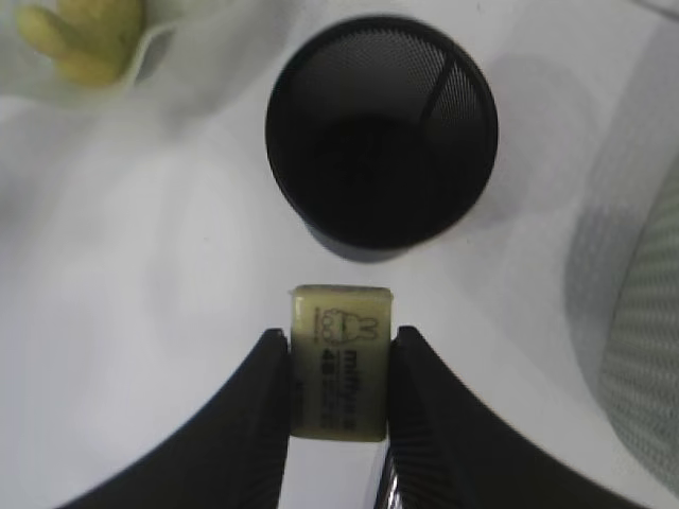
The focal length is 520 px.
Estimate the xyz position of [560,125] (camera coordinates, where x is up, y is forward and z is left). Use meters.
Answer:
(0.060, 0.286, -0.120)

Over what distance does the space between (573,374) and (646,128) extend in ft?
0.454

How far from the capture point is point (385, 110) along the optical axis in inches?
10.60

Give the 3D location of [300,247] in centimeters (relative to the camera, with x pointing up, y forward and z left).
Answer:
(-0.7, 28.3, 2.2)

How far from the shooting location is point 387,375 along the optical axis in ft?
0.364

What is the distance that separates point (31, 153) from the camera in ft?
0.954

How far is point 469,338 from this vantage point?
276 millimetres

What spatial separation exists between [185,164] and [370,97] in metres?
0.111

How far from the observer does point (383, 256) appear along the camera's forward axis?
28.2cm

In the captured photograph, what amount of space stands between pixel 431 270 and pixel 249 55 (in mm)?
156

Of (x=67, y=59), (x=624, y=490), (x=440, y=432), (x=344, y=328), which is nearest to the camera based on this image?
(x=440, y=432)

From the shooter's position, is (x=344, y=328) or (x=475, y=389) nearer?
(x=344, y=328)

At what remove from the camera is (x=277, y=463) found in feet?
0.324

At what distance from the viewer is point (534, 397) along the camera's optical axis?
0.272 metres

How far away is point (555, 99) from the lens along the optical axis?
11.33 inches

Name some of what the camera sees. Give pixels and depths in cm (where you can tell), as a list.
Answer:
- banana [85,37]: 22.9 cm
- basket [637,318]: 23.6 cm
- pale yellow eraser [341,362]: 11.0 cm
- black mesh pen holder [446,95]

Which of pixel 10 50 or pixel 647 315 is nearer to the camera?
pixel 647 315

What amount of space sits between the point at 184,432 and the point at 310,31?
0.855 feet
